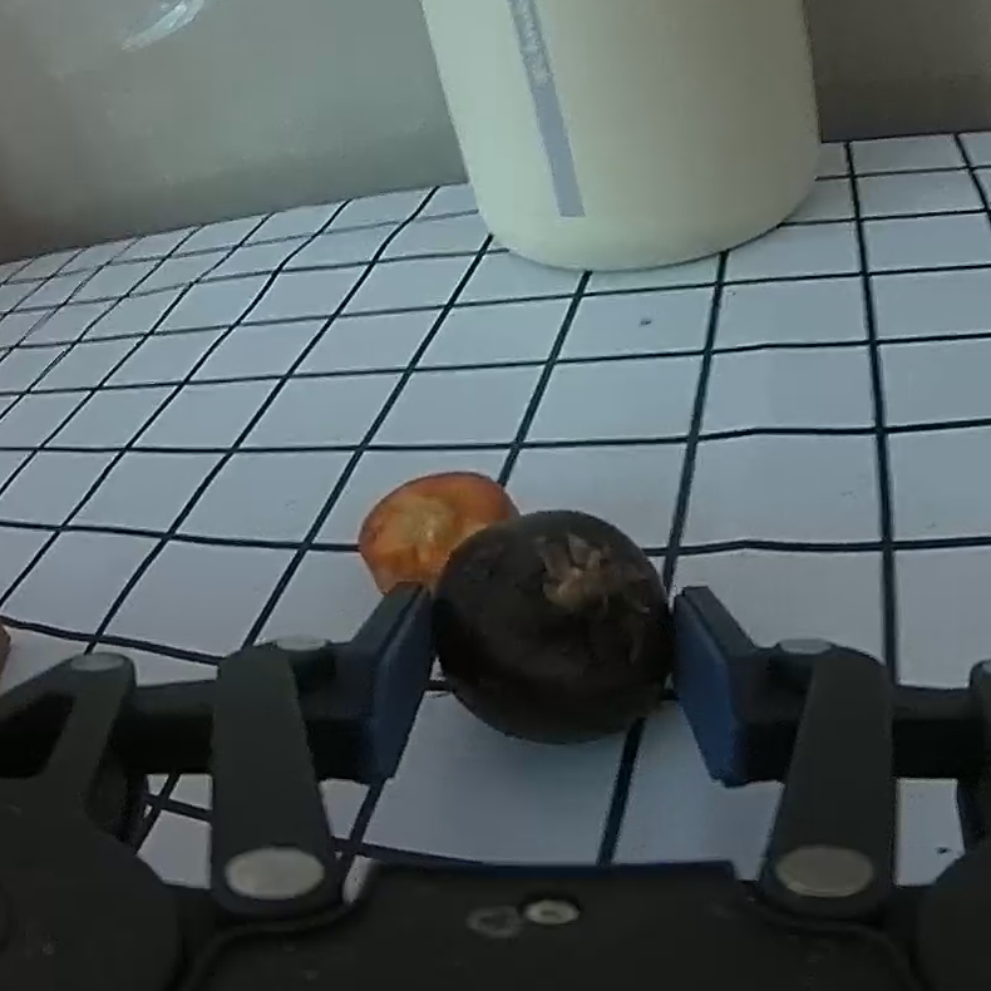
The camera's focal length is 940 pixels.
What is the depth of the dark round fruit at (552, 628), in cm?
14.1
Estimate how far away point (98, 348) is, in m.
0.37
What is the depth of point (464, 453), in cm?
24.8
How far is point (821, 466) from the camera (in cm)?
21.3
